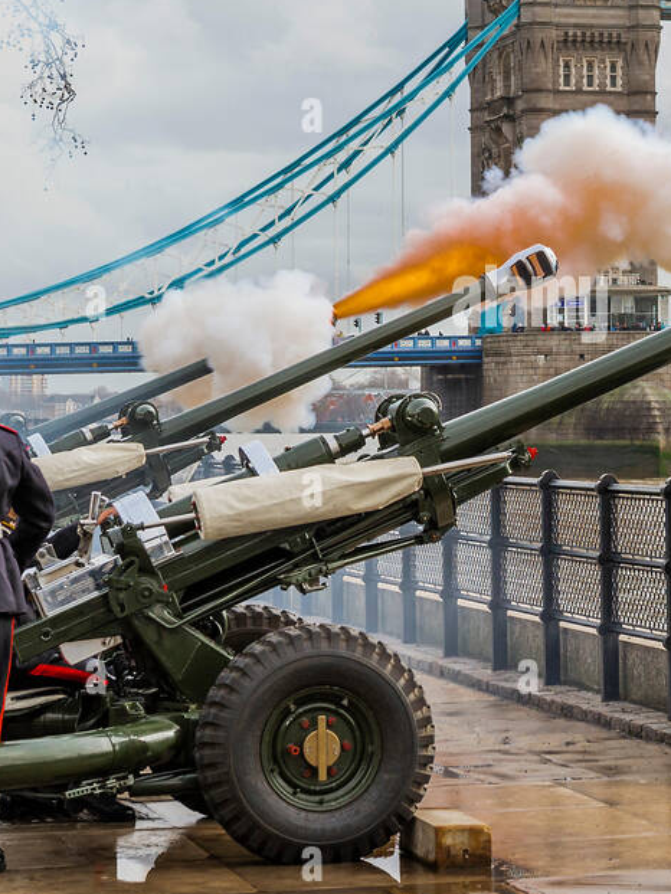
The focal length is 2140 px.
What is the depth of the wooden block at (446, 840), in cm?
697.7
